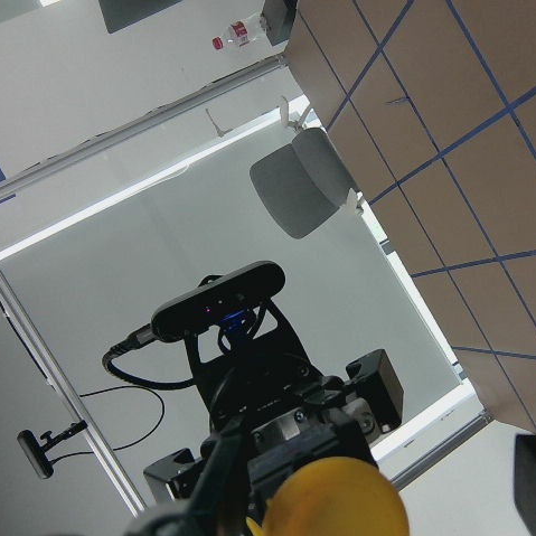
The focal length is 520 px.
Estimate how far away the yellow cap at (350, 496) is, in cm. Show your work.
True size ≈ 3.7 cm
Endpoints: (274, 496), (398, 496)
Size in the image = 398 - 274 = 124 px
Depth = focal length * true size / size in the image = 520 * 3.7 / 124 = 15.5 cm
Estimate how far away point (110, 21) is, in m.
1.283
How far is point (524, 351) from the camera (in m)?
1.159
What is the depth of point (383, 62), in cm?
103.9
